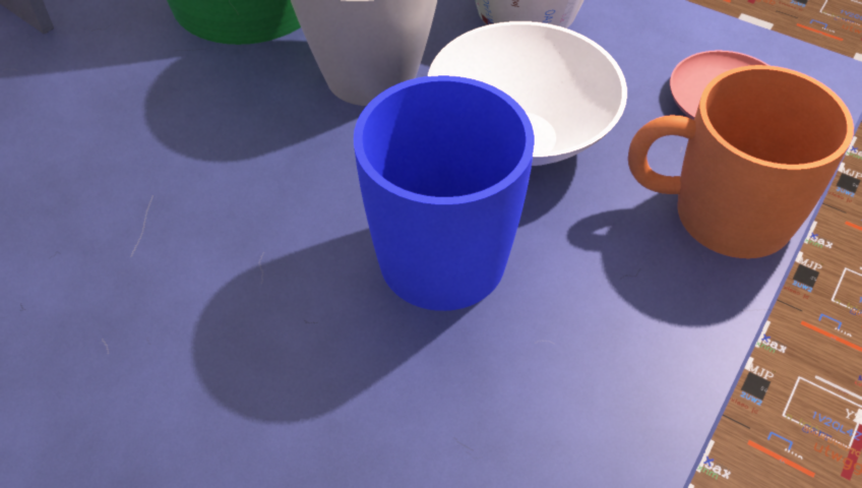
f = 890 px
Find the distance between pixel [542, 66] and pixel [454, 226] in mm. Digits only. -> 185
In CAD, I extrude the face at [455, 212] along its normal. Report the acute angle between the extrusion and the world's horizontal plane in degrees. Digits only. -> 1
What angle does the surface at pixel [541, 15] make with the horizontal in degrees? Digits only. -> 76
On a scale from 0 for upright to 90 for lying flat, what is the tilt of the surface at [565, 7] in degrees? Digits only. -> 14
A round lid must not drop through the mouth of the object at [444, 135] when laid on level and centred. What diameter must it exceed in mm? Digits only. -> 74
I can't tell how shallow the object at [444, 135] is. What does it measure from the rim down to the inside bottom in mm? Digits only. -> 86
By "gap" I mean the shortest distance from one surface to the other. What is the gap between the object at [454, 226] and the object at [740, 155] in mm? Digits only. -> 66
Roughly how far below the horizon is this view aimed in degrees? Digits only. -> 52
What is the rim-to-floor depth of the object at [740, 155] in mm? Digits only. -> 69
